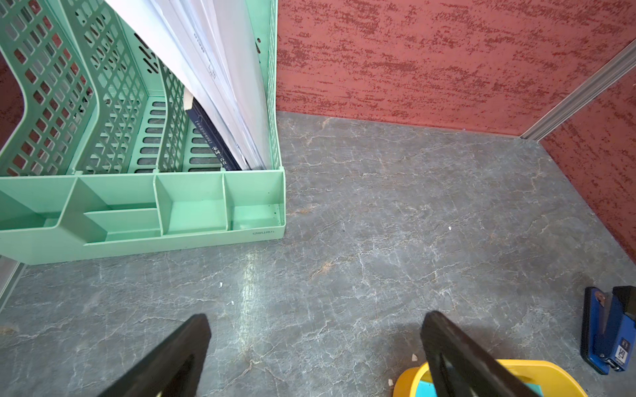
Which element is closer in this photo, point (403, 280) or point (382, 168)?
point (403, 280)

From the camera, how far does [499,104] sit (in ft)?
2.03

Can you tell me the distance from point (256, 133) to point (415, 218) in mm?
337

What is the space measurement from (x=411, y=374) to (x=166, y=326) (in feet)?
1.00

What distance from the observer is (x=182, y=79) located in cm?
20.9

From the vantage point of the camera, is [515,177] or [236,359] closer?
[236,359]

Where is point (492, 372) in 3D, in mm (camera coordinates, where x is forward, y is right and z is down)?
(62, 49, 46)

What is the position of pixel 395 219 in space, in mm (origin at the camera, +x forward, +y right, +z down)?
(434, 156, 43)

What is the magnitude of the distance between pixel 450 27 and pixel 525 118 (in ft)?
1.46

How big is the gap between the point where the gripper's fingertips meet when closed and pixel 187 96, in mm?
239

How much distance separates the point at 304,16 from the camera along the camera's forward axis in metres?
0.41

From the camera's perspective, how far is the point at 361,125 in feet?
1.84

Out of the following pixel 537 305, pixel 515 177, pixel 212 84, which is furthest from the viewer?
pixel 515 177

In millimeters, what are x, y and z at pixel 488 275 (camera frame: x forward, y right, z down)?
(411, 320, 137)

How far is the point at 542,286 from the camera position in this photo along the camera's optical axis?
0.42 m

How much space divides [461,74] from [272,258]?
0.58m

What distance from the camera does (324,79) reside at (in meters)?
0.51

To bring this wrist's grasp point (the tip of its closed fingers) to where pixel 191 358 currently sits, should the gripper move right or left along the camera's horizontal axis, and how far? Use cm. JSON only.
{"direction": "left", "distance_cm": 4.6}

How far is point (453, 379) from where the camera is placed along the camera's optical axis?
0.08 metres

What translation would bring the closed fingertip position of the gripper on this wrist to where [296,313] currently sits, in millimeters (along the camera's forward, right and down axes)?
(220, -27, 104)

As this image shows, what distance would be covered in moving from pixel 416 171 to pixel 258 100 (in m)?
0.37

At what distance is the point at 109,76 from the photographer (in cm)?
34.1

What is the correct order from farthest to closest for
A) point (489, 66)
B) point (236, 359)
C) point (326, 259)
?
1. point (489, 66)
2. point (326, 259)
3. point (236, 359)

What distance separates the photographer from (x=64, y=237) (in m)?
0.25

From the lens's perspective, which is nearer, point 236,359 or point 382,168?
point 236,359

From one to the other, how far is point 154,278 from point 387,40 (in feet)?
1.84

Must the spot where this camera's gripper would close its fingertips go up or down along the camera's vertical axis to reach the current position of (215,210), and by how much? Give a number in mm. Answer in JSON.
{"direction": "up", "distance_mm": 31}
